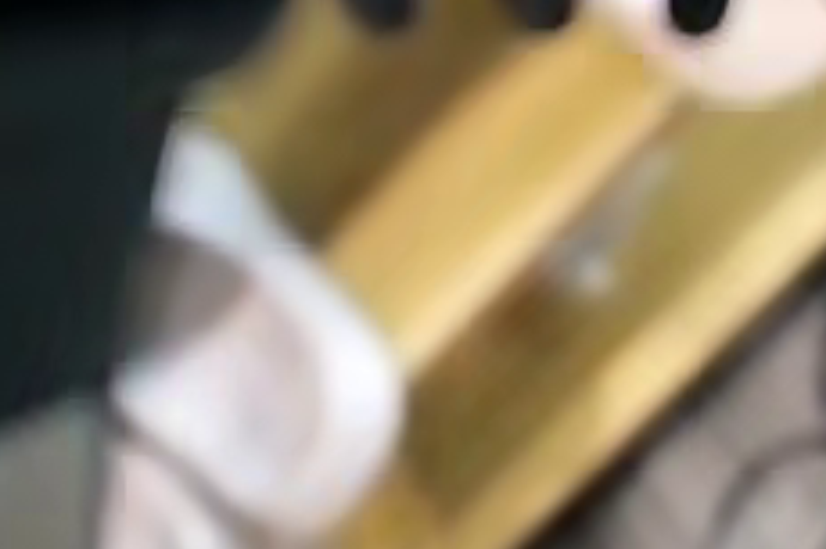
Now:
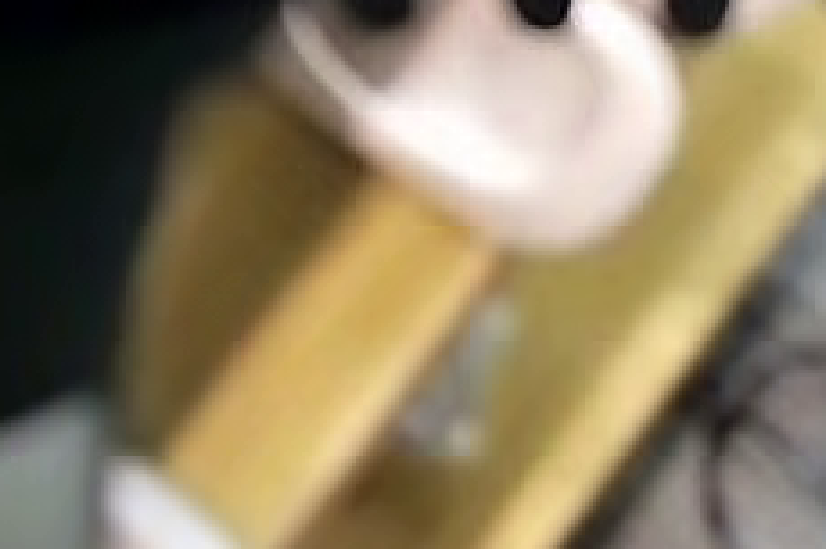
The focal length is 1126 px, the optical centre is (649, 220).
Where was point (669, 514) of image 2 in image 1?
[783, 379]
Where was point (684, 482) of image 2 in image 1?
[802, 351]
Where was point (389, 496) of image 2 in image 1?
[524, 320]
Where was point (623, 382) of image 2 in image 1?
[764, 241]
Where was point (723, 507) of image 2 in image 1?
out of view
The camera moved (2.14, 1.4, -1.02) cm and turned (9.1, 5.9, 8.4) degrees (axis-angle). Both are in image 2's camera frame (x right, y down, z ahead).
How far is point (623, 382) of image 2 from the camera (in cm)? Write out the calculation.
In image 1: (764, 241)
Lens distortion: small
Without the rotation = (764, 241) rotated by (-9.1, -5.9, -8.4) degrees = (664, 412)
Shift in x = 664 − 623 = 41 px
Pixels from centre = 664 − 649 = 15 px
Depth = (focal length × move right − pixels from centre × move ahead) ÷ shift = (1126 × 2.14 − 15 × (-1.02)) ÷ 41 = (2409.64 − (-15.3)) ÷ 41 = 2424.94 ÷ 41 = 59.1 cm
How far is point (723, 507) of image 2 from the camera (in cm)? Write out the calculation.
In image 1: out of view, so can't triangulate
Estimated depth ≈ 65.5 cm
